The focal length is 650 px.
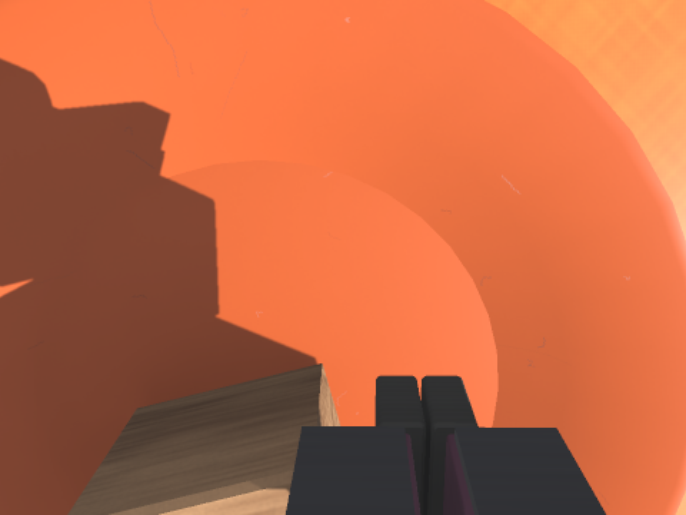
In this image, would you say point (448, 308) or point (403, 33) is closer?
point (403, 33)

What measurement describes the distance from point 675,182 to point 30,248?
0.478 feet

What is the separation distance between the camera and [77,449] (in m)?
0.160

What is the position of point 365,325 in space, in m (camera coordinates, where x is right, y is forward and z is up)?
(0.005, 0.152, -0.016)

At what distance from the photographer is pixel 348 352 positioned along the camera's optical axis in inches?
6.04

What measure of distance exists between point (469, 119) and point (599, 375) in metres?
0.066

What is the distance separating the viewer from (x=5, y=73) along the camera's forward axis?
0.410 feet

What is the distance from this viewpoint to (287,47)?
0.415 feet

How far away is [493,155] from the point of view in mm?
133

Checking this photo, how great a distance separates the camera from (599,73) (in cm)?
14.1

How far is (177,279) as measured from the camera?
0.489 ft

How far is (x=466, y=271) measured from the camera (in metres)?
0.148

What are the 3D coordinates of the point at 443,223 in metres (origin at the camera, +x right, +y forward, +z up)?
(0.023, 0.144, 0.008)

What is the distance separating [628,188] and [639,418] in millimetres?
54

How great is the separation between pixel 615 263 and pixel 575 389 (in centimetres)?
3.2

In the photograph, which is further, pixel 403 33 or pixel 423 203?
pixel 423 203
